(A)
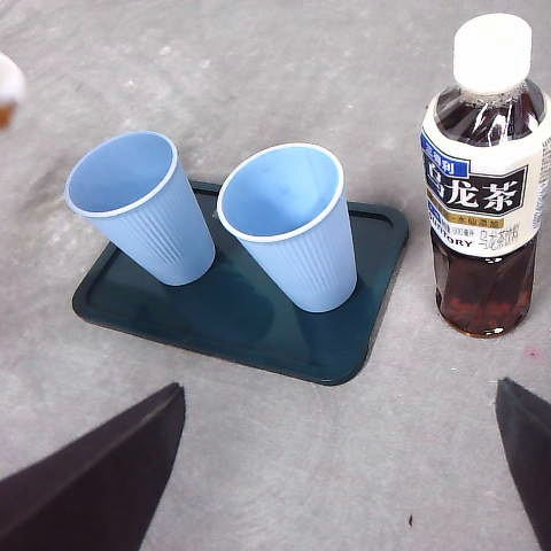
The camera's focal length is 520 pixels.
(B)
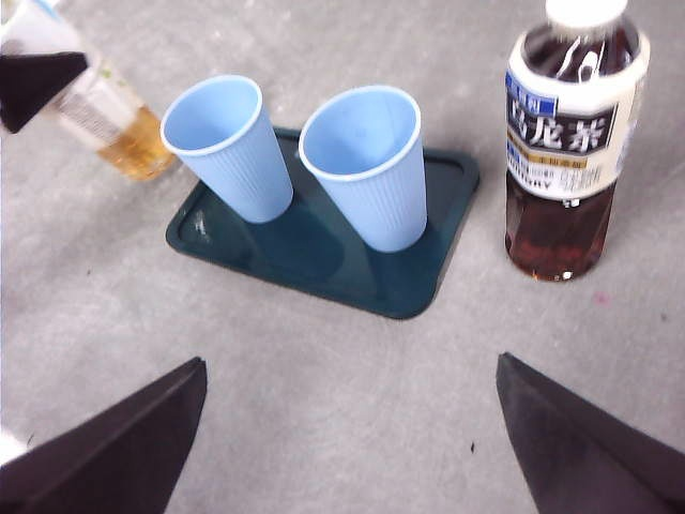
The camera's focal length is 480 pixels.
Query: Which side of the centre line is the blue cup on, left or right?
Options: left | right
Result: left
